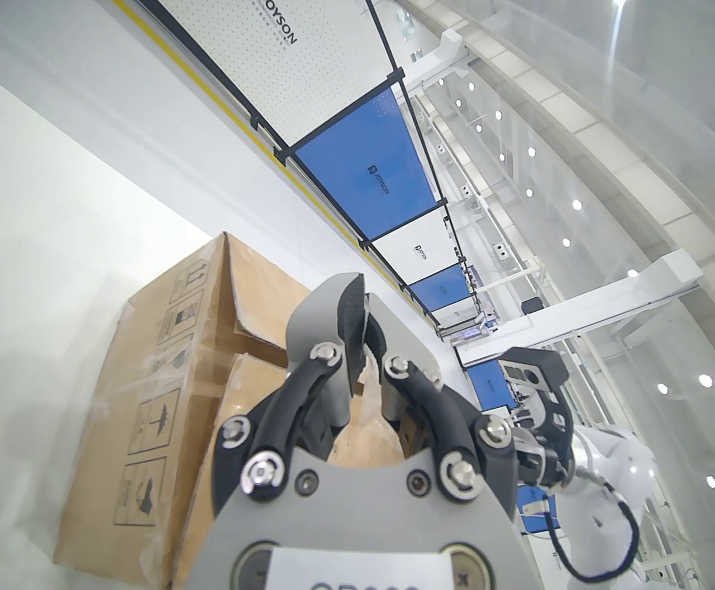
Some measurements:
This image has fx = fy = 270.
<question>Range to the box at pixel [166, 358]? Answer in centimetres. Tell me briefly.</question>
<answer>The z-distance from the camera to the box at pixel [166, 358] is 18.3 cm.</answer>
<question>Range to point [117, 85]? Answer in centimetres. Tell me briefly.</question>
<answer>The z-distance from the camera to point [117, 85] is 105.4 cm.</answer>
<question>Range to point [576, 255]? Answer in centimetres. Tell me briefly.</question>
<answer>The z-distance from the camera to point [576, 255] is 679.0 cm.</answer>
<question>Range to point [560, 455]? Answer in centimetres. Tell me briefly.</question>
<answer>The z-distance from the camera to point [560, 455] is 27.3 cm.</answer>
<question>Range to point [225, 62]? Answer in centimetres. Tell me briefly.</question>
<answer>The z-distance from the camera to point [225, 62] is 165.0 cm.</answer>
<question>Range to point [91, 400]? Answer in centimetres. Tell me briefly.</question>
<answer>The z-distance from the camera to point [91, 400] is 22.2 cm.</answer>
